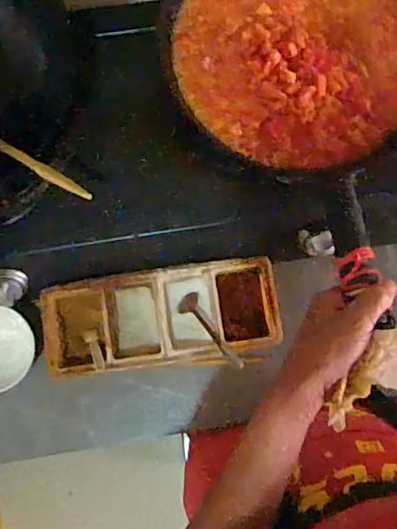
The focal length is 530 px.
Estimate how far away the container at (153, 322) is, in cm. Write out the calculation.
Edge pixels: (42, 335), (279, 304)
True size across the view ≈ 32.4 cm
Size in pixels = sqrt((279 - 42)^2 + (335 - 304)^2) = 239 px
Depth = focal length * true size / size in pixels = 530 * 32.4 / 239 = 71.8 cm
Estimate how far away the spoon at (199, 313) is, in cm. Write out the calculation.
Edge pixels: (188, 292), (238, 369)
True size across the view ≈ 12.1 cm
Size in pixels = sqrt((238 - 188)^2 + (369 - 292)^2) = 92 px
Depth = focal length * true size / size in pixels = 530 * 12.1 / 92 = 69.7 cm
